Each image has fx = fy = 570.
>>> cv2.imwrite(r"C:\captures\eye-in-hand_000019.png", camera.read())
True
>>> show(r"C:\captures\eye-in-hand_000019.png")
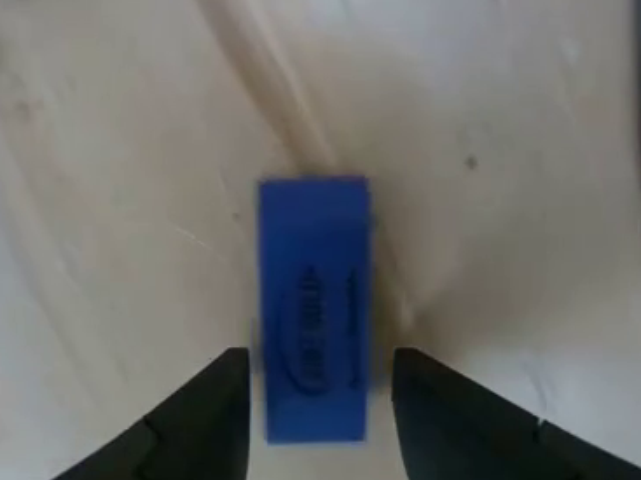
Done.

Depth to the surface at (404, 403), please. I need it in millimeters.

97 mm

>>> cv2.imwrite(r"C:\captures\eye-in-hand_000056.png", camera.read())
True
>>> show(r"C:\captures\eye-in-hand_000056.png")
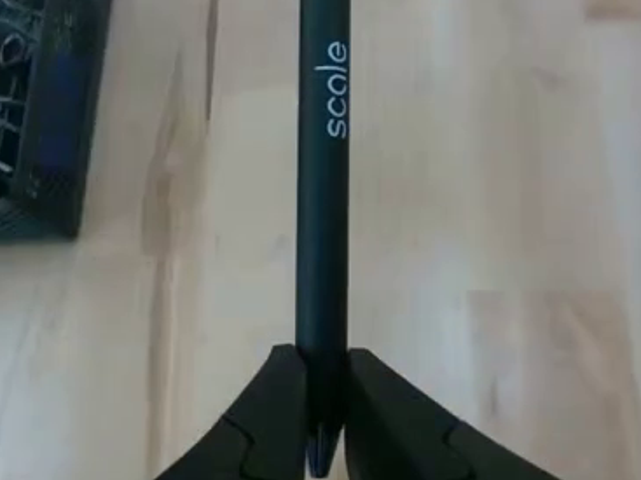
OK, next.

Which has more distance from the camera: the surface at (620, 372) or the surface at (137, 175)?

the surface at (137, 175)

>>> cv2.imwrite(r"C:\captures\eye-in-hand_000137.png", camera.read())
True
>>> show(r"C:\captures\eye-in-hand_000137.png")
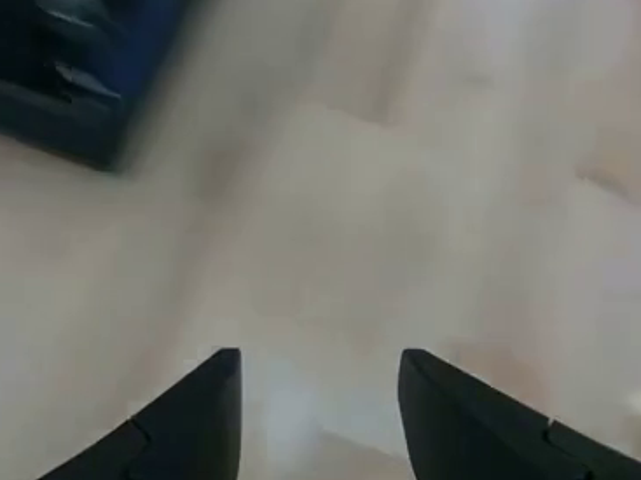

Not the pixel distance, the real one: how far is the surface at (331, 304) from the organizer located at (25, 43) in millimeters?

159 mm

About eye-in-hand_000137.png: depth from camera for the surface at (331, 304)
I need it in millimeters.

236 mm

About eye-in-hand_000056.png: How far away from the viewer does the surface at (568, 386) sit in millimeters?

186 mm

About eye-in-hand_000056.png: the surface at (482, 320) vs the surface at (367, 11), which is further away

the surface at (367, 11)

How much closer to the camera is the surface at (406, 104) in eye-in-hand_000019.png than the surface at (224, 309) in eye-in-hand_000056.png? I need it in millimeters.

92 mm

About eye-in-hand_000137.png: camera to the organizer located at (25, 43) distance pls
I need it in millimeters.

213 mm

